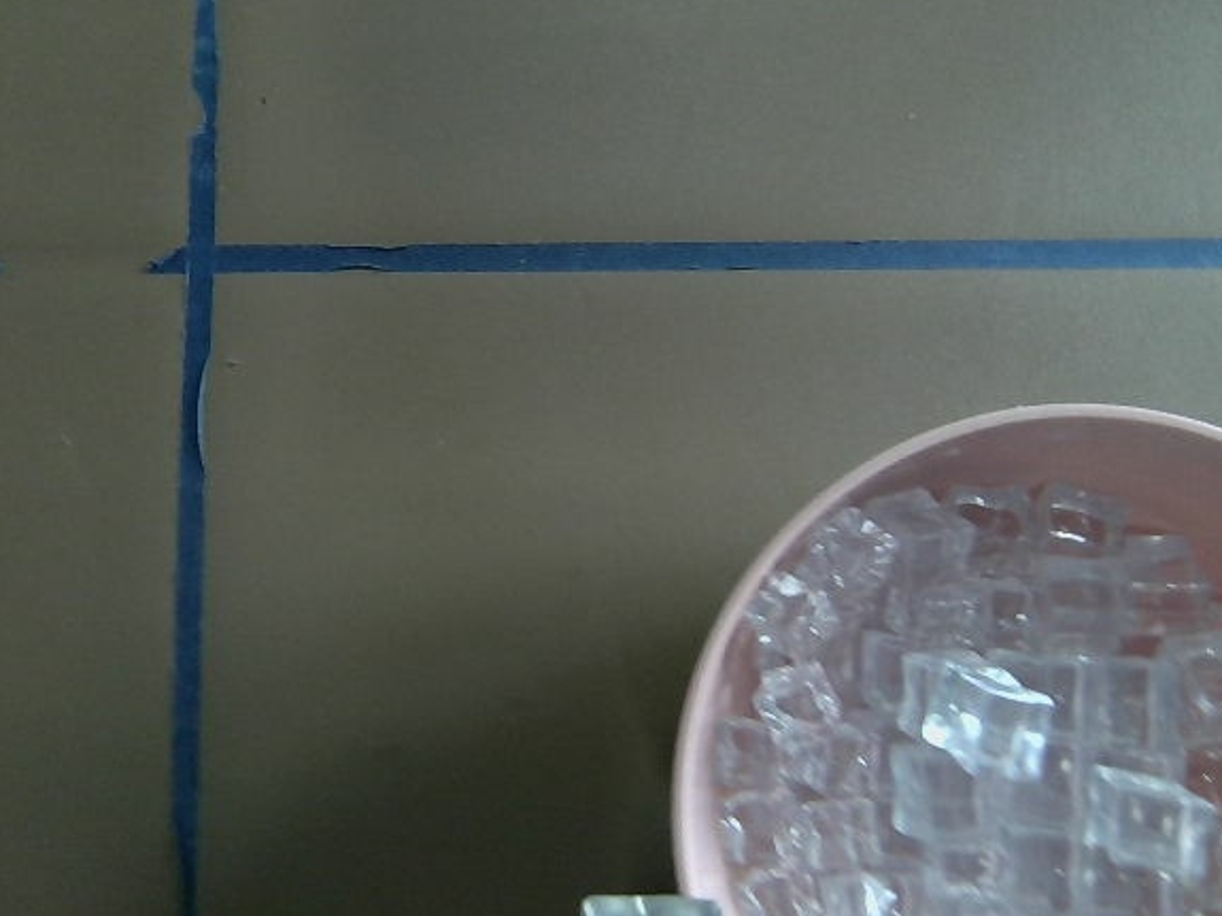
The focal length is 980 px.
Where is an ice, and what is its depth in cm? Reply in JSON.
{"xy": [1150, 823], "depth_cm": 27.6}
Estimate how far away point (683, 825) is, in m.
0.240
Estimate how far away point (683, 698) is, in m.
0.336
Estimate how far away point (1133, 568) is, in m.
0.285
